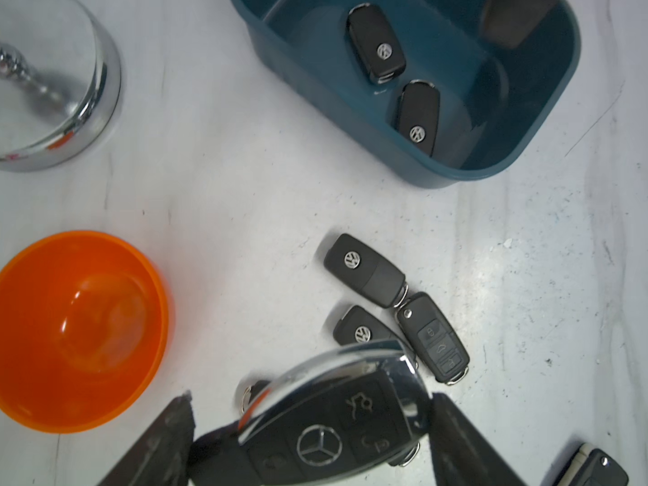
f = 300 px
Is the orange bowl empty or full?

Empty

how far away is the spot at <37, 228> from the camera in this shot

22.7 cm.

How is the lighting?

The scene is evenly lit, with soft shadows and a few bright reflections.

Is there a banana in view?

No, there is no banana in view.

What distance separates the orange bowl at <71, 330> from the camera?

20.6 cm.

